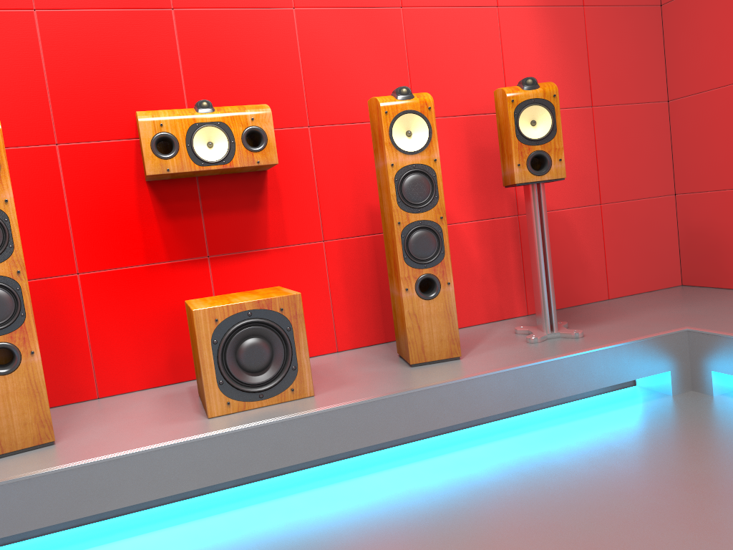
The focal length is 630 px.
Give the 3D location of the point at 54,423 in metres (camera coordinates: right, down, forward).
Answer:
(-1.10, 0.52, 2.23)

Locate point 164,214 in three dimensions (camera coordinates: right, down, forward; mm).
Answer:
(-816, -244, 2563)

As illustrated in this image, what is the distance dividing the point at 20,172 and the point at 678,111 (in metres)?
3.14

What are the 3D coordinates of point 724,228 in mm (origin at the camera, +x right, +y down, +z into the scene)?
(1800, -236, 3190)

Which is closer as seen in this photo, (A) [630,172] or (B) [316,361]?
(B) [316,361]

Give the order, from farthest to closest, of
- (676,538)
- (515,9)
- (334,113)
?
(515,9)
(334,113)
(676,538)

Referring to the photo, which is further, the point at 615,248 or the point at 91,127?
the point at 615,248

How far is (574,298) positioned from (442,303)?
3.78 feet

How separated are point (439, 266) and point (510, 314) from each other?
2.91ft

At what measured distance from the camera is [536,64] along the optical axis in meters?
3.12

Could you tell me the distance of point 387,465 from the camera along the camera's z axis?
7.00ft

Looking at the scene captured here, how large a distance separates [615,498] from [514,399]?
1.84 ft

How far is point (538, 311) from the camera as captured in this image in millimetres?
2674

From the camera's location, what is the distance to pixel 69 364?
2.47 metres

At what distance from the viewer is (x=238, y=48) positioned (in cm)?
263

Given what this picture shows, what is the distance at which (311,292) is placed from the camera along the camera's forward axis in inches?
110

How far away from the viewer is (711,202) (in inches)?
128

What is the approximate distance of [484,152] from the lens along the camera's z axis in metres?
3.04

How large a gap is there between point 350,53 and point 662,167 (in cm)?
182

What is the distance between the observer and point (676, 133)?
339 cm

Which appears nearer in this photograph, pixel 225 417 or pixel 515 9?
pixel 225 417

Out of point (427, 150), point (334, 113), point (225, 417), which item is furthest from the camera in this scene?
point (334, 113)

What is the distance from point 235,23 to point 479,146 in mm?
1232
